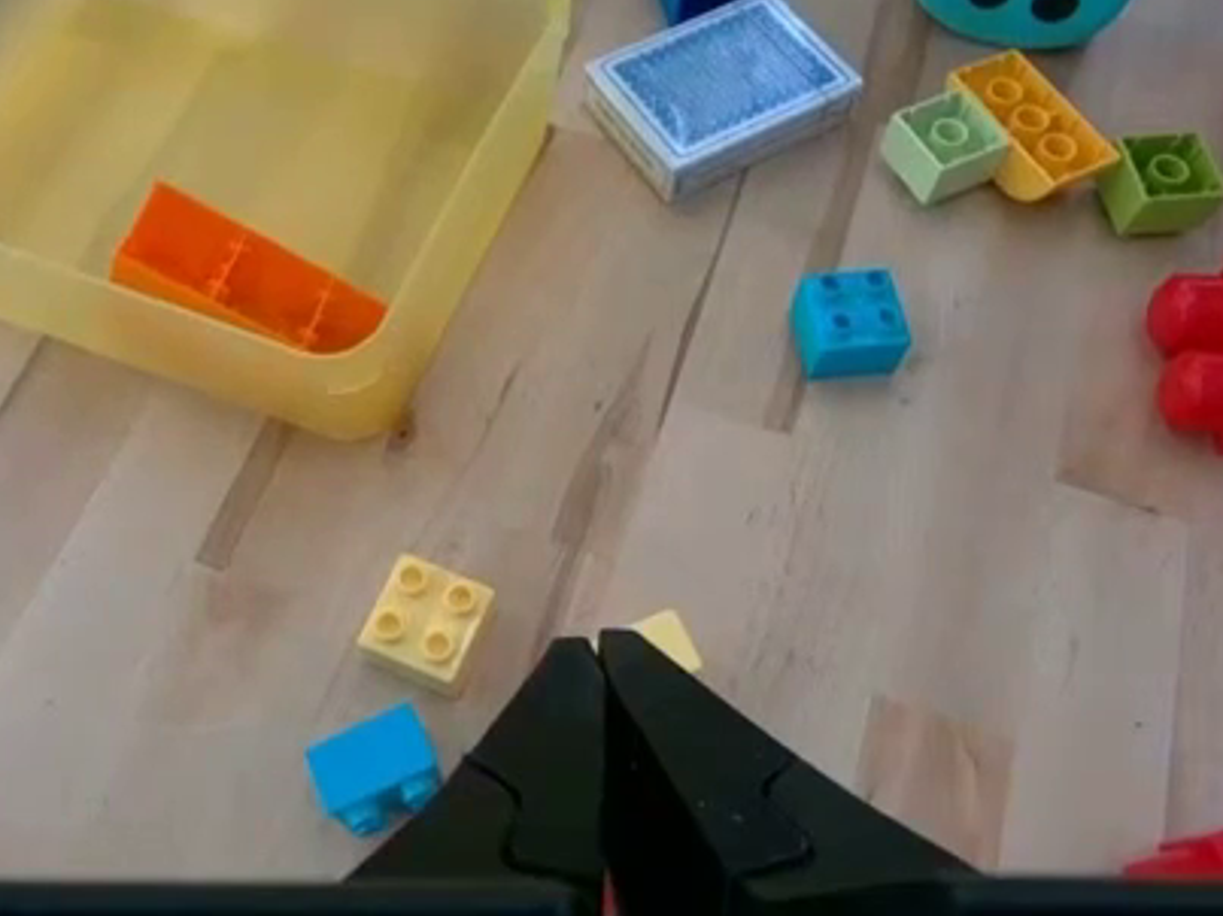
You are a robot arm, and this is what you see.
The yellow block at x=432, y=614 is approximately 3 centimetres in width.
Seen from the camera, the blue block at x=371, y=765 lies at a depth of 26 centimetres.
From the look of it, the yellow block at x=432, y=614 is 30 centimetres from the camera.
